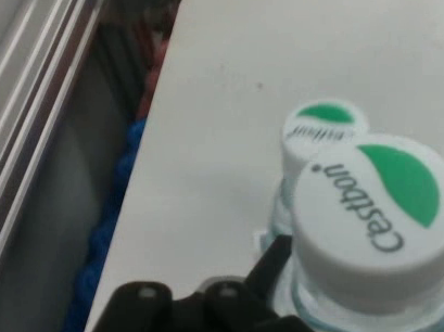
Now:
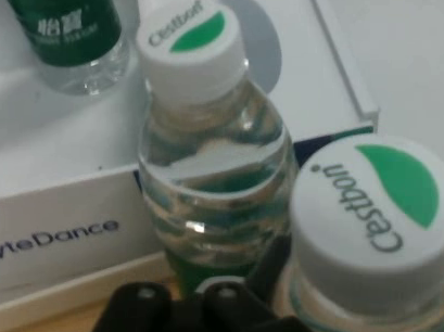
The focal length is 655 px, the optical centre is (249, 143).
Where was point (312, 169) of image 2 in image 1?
moved
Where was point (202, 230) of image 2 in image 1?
out of view
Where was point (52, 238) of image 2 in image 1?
out of view
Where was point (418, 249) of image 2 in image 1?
moved
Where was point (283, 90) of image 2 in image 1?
out of view
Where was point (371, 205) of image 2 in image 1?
moved
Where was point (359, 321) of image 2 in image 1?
moved
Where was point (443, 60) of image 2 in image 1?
out of view
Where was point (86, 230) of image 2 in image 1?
out of view
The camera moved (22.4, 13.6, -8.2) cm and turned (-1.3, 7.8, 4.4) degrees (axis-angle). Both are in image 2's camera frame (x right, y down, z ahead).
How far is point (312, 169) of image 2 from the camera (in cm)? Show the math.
Same point in image 1: it moved, so can't triangulate
Depth by eye ≈ 14.7 cm
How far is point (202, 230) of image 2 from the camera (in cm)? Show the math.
Same point in image 1: out of view, so can't triangulate
Depth by eye ≈ 24.2 cm
